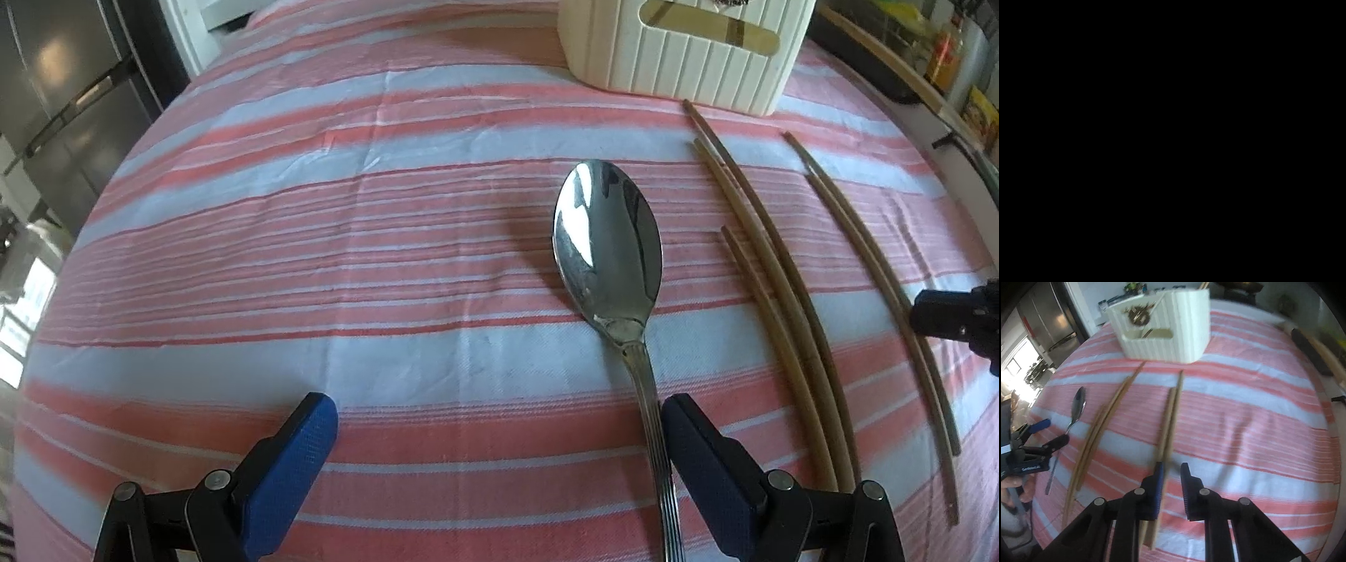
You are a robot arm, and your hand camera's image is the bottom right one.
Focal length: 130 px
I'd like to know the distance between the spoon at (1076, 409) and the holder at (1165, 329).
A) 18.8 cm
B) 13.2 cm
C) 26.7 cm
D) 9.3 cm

A

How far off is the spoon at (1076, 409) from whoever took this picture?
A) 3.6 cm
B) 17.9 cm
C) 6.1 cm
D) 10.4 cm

B

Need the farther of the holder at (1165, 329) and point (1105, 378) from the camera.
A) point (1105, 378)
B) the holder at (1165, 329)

A

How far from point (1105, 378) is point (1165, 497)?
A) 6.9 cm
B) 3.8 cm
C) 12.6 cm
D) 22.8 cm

D

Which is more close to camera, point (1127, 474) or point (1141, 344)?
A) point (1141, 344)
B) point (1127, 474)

B

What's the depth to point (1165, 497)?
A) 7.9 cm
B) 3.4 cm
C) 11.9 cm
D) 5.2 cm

C

